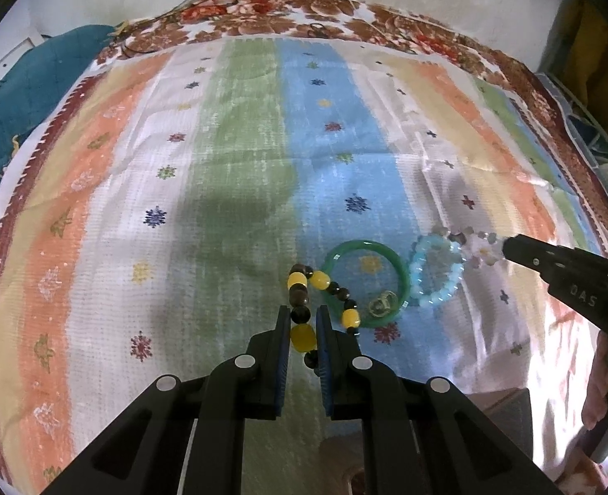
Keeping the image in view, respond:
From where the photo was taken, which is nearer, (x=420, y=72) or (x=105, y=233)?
(x=105, y=233)

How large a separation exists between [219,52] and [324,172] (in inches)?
14.67

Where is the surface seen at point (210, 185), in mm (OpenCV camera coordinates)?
(-90, -59, 228)

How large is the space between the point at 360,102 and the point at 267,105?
132 millimetres

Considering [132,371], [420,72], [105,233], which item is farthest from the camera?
[420,72]

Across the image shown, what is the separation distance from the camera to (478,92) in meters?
0.442

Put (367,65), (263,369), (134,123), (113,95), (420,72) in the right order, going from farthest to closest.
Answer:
(420,72)
(367,65)
(113,95)
(134,123)
(263,369)

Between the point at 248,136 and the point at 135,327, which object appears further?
the point at 248,136

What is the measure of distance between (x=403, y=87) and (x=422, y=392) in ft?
1.520

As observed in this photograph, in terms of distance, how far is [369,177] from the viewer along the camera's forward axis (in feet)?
0.818

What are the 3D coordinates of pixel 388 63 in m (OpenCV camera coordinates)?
(0.177, -0.383, 0.408)

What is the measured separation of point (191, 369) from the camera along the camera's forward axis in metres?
0.149

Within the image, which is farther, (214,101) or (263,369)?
(214,101)

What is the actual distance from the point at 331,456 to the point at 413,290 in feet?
0.482

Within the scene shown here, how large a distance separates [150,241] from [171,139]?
0.452 feet

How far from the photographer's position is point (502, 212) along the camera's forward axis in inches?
9.99

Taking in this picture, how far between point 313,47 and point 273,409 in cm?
57.3

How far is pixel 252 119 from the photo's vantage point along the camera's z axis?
27.6 centimetres

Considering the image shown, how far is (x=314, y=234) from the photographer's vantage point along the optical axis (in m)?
0.216

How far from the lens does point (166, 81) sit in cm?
30.8

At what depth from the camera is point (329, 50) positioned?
0.401 meters

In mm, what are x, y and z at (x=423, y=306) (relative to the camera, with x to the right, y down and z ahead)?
(102, 49, 195)

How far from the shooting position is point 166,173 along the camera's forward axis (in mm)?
229
